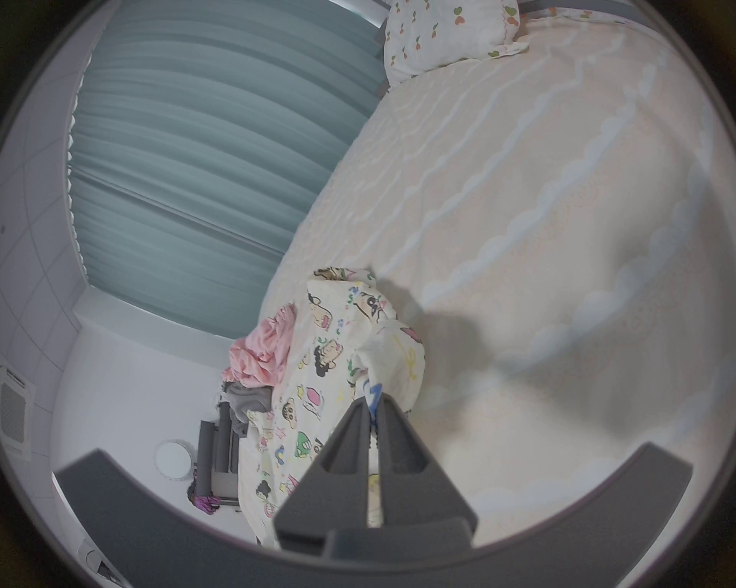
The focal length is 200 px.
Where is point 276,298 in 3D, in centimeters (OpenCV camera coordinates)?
(-44.9, 1.7, 92.2)

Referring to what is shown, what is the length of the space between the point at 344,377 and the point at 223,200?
1565 millimetres

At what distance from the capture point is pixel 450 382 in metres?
0.125

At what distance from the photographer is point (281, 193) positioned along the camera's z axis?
3.987 ft

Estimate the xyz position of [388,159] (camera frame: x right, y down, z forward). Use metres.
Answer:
(0.040, -0.265, 0.343)

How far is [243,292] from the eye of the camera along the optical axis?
5.876 feet

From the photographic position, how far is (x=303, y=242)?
2.597ft

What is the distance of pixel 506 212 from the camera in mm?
125

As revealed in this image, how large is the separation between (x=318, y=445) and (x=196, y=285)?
7.053 feet

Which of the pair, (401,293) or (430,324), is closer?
(430,324)

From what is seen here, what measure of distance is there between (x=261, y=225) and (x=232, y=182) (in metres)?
0.380

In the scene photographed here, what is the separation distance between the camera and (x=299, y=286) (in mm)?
580

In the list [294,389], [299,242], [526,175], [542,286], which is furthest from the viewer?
[299,242]

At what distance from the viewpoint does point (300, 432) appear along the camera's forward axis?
25.5 cm

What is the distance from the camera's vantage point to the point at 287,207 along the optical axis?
1296 mm

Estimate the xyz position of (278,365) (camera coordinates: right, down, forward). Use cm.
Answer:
(-22.2, 17.6, 45.5)

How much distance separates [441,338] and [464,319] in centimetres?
2.2

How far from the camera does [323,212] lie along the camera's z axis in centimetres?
67.7

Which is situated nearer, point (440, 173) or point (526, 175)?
point (526, 175)

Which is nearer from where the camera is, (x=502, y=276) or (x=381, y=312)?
(x=502, y=276)

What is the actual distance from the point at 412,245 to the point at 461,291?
86 millimetres

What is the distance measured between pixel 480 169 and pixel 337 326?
8.25 inches

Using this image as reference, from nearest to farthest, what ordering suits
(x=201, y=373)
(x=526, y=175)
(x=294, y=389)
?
(x=526, y=175)
(x=294, y=389)
(x=201, y=373)
